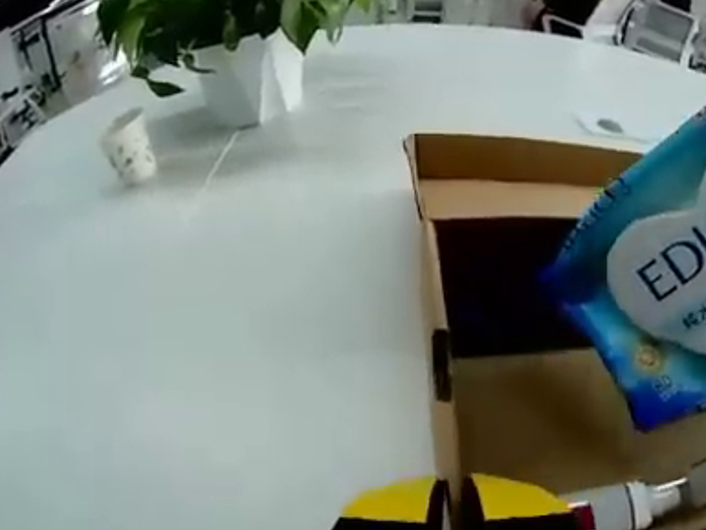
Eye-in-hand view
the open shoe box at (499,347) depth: 209 mm
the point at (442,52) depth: 646 mm
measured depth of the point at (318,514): 173 mm
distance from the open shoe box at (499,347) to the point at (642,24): 3381 mm
